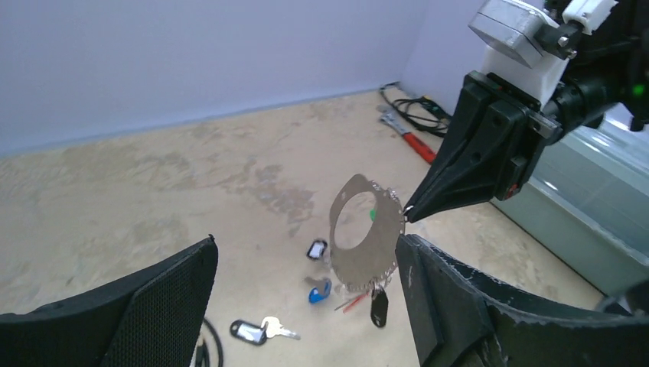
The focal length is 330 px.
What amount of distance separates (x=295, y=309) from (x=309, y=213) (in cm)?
17.5

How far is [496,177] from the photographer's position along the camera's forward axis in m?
0.275

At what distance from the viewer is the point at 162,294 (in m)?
0.090

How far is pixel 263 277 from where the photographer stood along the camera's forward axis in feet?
1.551

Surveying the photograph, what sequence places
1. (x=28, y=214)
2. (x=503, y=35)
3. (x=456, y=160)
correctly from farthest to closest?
1. (x=28, y=214)
2. (x=456, y=160)
3. (x=503, y=35)

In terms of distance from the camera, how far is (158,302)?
88 mm

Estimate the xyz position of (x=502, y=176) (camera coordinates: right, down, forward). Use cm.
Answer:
(14.3, -0.8, 27.1)

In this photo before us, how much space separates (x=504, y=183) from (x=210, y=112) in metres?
0.629

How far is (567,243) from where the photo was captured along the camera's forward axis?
23.66 inches

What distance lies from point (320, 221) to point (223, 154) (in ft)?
0.766

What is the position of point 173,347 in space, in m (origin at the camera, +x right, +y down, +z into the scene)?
(-0.046, 0.048, 0.097)

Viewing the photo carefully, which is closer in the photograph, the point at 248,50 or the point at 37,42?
the point at 37,42

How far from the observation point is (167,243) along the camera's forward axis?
47.7 cm

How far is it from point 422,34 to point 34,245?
990 millimetres

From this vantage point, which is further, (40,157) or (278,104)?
(278,104)

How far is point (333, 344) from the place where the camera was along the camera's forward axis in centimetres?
42.8

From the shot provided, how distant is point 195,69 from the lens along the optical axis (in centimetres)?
64.3
